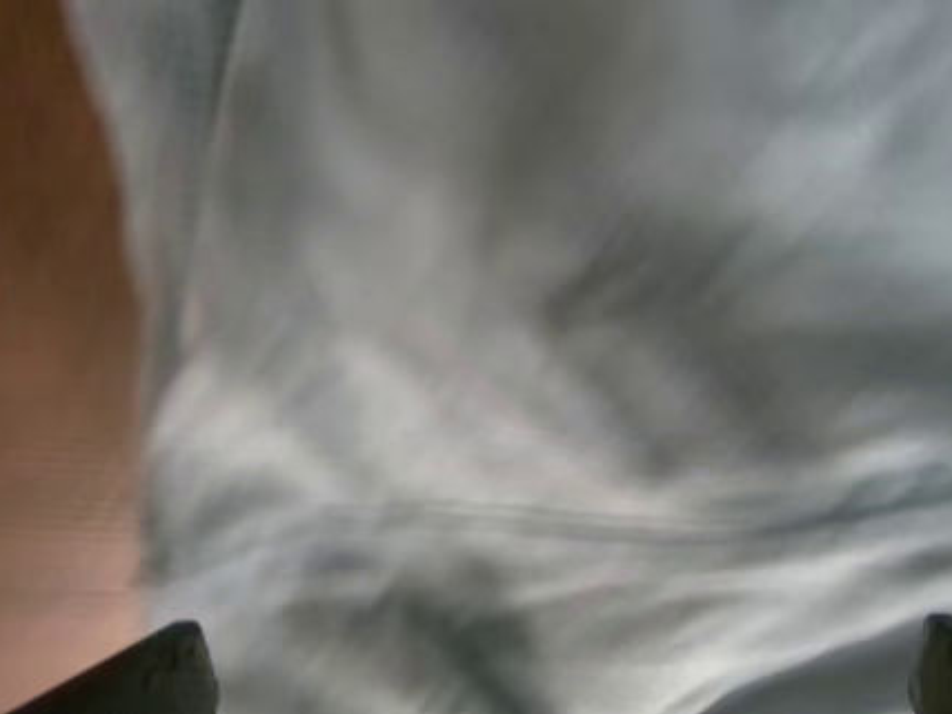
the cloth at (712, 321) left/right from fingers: right 2.2 centimeters
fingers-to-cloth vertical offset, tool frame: up 3.6 centimeters
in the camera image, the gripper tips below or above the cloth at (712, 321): below
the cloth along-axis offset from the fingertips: 2.9 centimeters
